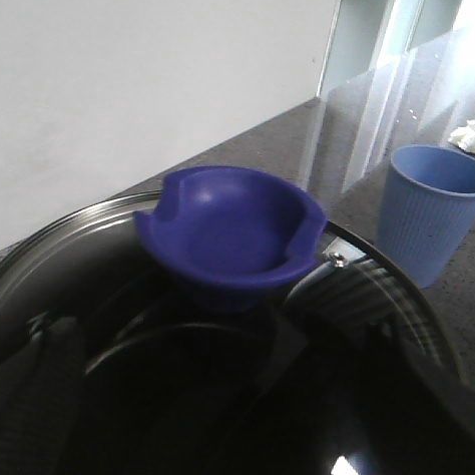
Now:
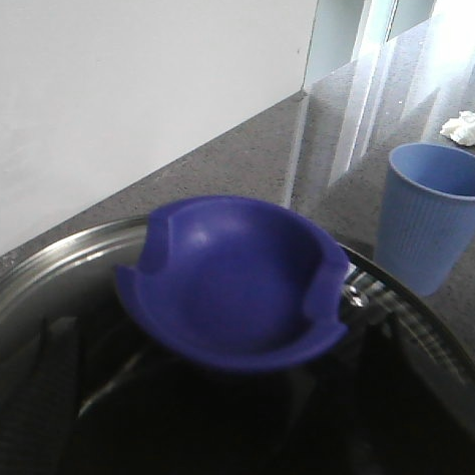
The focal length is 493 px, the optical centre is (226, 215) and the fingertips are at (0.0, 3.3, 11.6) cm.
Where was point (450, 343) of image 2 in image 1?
[425, 310]
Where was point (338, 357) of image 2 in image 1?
[321, 314]
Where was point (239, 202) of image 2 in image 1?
[240, 172]
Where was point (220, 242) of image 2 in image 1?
[222, 201]
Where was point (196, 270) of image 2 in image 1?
[200, 220]
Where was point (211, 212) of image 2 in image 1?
[216, 178]
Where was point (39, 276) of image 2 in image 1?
[68, 235]
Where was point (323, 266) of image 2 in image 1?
[305, 220]
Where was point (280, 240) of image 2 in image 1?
[270, 201]
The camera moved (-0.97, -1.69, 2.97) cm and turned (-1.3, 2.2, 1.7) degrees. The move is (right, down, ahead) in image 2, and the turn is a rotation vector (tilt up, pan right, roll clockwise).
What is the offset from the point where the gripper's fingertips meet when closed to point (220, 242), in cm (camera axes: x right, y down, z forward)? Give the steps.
In image 1: (222, 201)
Lens distortion: small
Corrected for the turn = (222, 201) rotated by (1.3, -2.2, -1.7) degrees = (202, 190)
Parallax in y = 190 - 242 = -52 px
Pixels from centre = 190 - 215 = -25 px
Depth = (focal length * move down - pixels from centre * move ahead) / parallax = (493 * (-1.69) - (-25) * 2.97) / (-52) = (-833.17 - (-74.25)) / (-52) = -758.92 / (-52) = 14.6 cm
Right of the camera = (x - centre x) * depth / focal length = (220 - 226) * 14.6 / 493 = -0.2 cm
Down from the camera = (y - centre y) * depth / focal length = (242 - 215) * 14.6 / 493 = 0.8 cm
From the fingertips = (right, down, depth) - fingertips = (-0.2, 0.8, 14.6) - (0.0, 3.3, 11.6) = (-0.2, -2.5, 3.0) cm
If I closed now, would that point be between the fingertips? no
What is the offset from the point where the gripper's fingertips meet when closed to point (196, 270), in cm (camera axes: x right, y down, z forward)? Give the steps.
In image 1: (200, 220)
Lens distortion: small
Corrected for the turn = (200, 220) rotated by (1.3, -2.2, -1.7) degrees = (181, 210)
Parallax in y = 210 - 270 = -60 px
Pixels from centre = 210 - 215 = -5 px
Depth = (focal length * move down - pixels from centre * move ahead) / parallax = (493 * (-1.69) - (-5) * 2.97) / (-60) = (-833.17 - (-14.85)) / (-60) = -818.32 / (-60) = 13.6 cm
Right of the camera = (x - centre x) * depth / focal length = (196 - 226) * 13.6 / 493 = -0.8 cm
Down from the camera = (y - centre y) * depth / focal length = (270 - 215) * 13.6 / 493 = 1.5 cm
From the fingertips = (right, down, depth) - fingertips = (-0.8, 1.5, 13.6) - (0.0, 3.3, 11.6) = (-0.8, -1.8, 2.0) cm
If I closed now, would that point be between the fingertips? no
